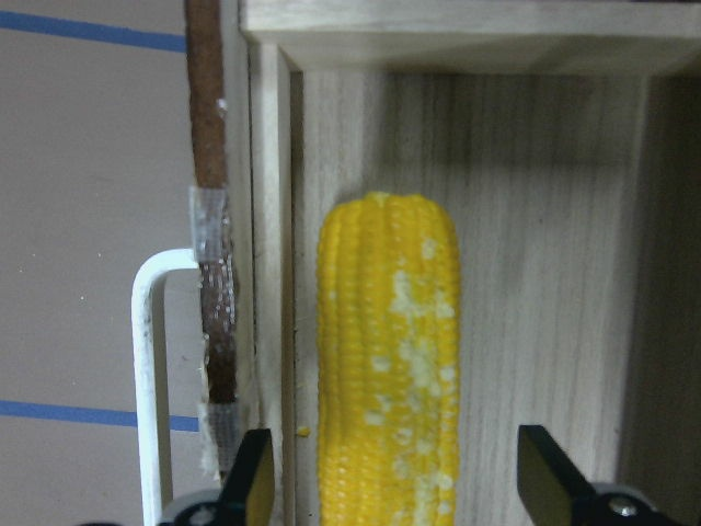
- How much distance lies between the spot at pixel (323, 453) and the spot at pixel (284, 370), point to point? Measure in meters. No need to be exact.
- 0.03 meters
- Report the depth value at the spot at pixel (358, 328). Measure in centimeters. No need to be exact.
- 17 centimeters
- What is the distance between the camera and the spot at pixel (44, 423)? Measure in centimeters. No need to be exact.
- 33 centimeters
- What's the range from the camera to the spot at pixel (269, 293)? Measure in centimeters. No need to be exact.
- 17 centimeters
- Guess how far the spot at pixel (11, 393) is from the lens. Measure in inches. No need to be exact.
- 13 inches
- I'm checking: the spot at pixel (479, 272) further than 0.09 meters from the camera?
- Yes
